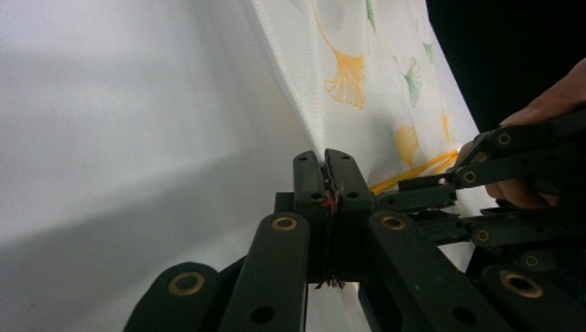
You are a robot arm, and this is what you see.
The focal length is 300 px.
<question>Estimate the camera's range to the surface at (47,56). (Unit: cm) Answer in JSON.</question>
<answer>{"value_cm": 9.7}</answer>
<question>What's the depth to the surface at (239,116) (cm)? Answer in JSON.</question>
<answer>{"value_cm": 15.0}</answer>
<question>The surface at (507,170) and the surface at (373,248): which of them is farther from the lens? Answer in JSON.</question>
<answer>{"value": "surface at (507,170)"}</answer>
<question>Looking at this photo, would you say the surface at (487,140) is nearer to the camera than the surface at (15,274)? Answer in JSON.</question>
<answer>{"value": false}</answer>
<question>How far is the surface at (565,198) from where the picture was taken (cm)? Answer in JSON.</question>
<answer>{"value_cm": 15.5}</answer>
